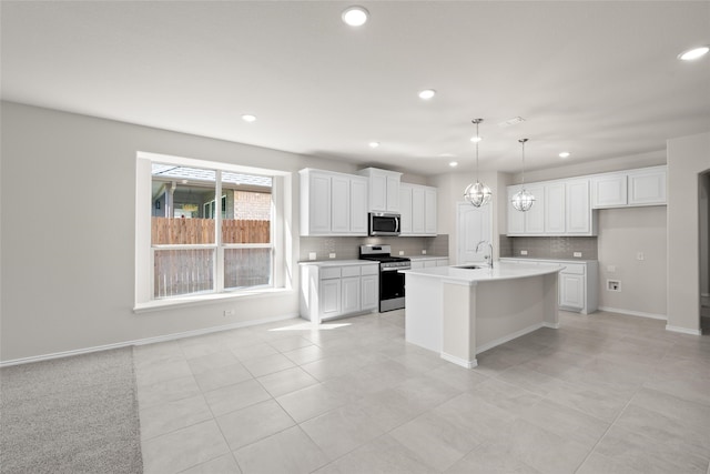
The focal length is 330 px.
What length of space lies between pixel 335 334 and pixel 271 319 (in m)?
1.24

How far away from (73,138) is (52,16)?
6.59 feet

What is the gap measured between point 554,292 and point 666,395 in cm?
208

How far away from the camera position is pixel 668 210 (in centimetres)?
458

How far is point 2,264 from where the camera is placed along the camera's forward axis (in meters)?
3.29

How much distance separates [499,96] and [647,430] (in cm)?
293

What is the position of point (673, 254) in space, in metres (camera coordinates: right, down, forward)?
(4.38, 0.24, 4.50)

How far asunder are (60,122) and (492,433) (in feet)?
16.5

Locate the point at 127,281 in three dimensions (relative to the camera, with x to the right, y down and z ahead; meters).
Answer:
(-2.75, 0.54, 3.95)

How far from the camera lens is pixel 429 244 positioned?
24.9 ft

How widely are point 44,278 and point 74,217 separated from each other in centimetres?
70

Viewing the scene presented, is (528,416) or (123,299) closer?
(528,416)

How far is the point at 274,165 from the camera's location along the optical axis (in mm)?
5188

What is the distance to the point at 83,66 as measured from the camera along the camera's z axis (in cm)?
265

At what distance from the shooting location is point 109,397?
107 inches

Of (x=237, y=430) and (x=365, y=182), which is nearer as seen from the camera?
(x=237, y=430)

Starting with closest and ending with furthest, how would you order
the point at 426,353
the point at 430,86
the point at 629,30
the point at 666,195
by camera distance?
the point at 629,30 < the point at 430,86 < the point at 426,353 < the point at 666,195

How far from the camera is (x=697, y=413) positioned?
2424 millimetres

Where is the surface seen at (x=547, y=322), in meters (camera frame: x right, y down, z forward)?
(2.80, 1.24, 4.77)

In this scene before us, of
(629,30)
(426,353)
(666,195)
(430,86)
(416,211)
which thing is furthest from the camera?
(416,211)

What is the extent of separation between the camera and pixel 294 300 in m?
5.38

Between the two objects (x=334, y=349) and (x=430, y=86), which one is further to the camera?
(x=334, y=349)

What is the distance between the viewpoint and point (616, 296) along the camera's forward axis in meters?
5.72
